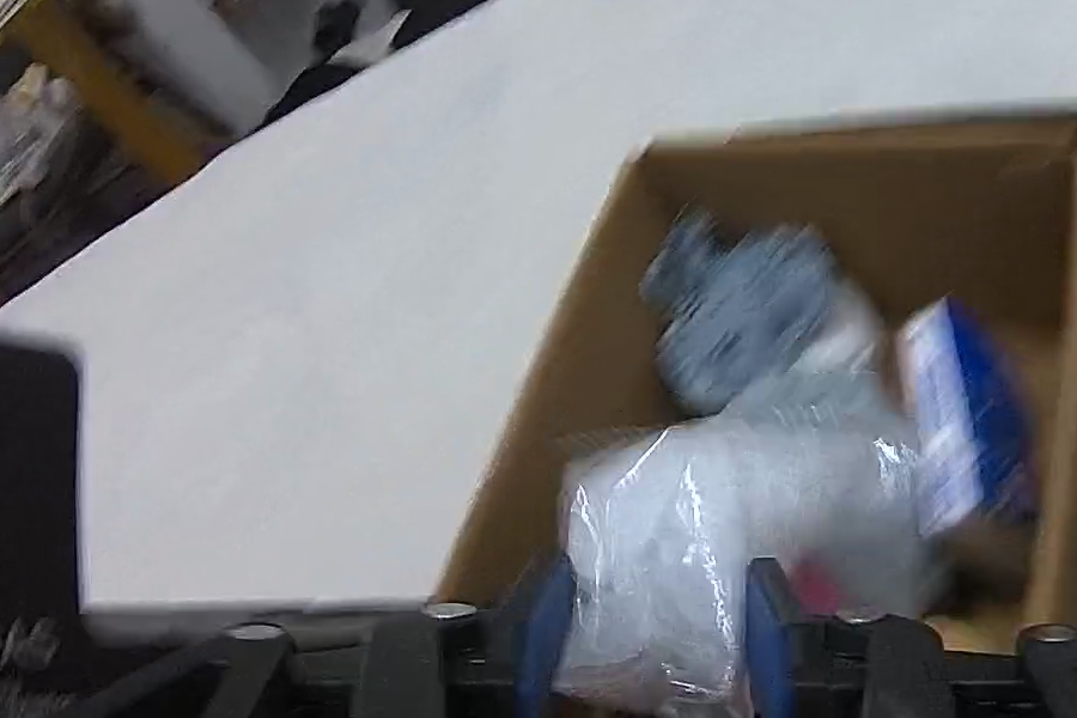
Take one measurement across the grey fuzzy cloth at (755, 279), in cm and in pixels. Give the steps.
True size ≈ 6.0 cm
Edges: (660, 337), (820, 240)
Size in pixels = sqrt((820 - 660)^2 + (337 - 240)^2) = 187 px
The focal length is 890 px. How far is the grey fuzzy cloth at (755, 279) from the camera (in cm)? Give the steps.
Distance from the camera = focal length * true size / size in pixels = 890 * 6.0 / 187 = 28.6 cm
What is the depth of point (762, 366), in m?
0.270
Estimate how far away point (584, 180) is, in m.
0.459
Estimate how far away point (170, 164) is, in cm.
114.3
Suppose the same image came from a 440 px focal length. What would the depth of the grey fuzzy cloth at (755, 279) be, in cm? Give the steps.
Distance from the camera = focal length * true size / size in pixels = 440 * 6.0 / 187 = 14.1 cm
